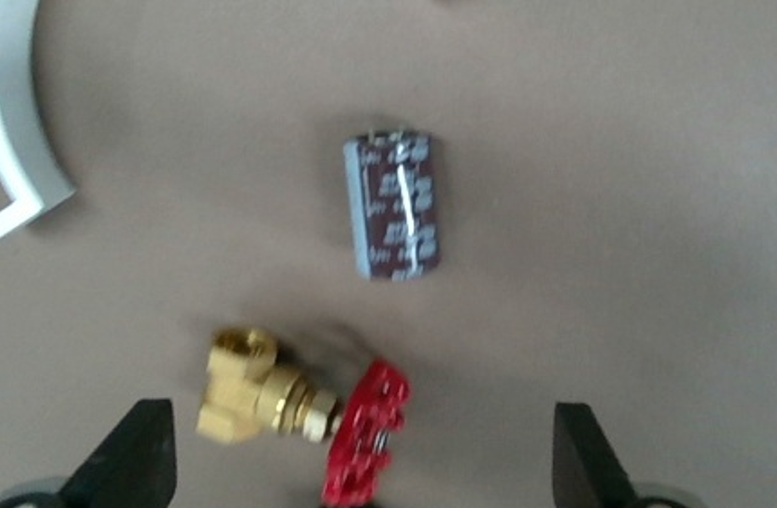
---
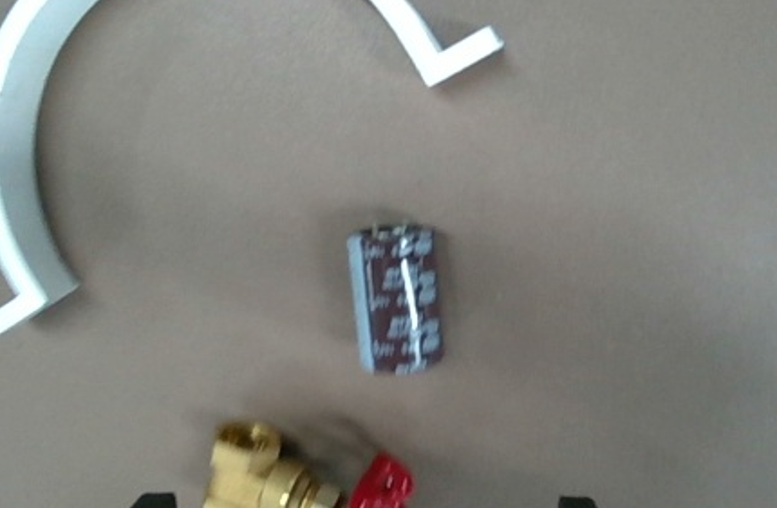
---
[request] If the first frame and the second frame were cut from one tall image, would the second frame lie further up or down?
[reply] up
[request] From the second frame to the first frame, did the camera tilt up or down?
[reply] down
